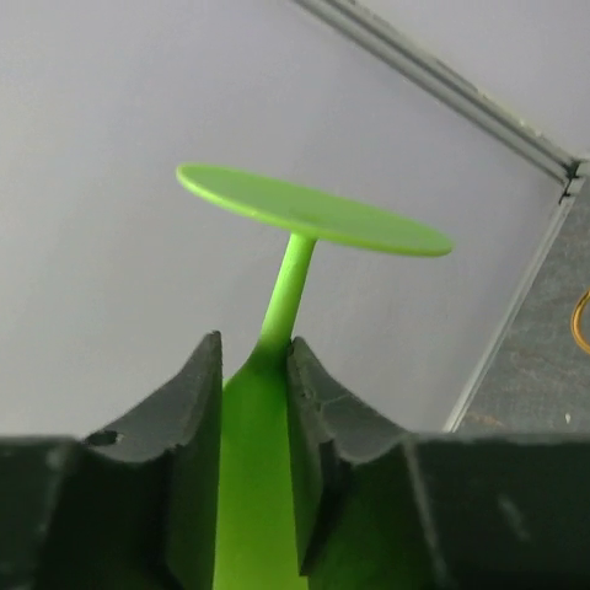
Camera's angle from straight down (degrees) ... 71°
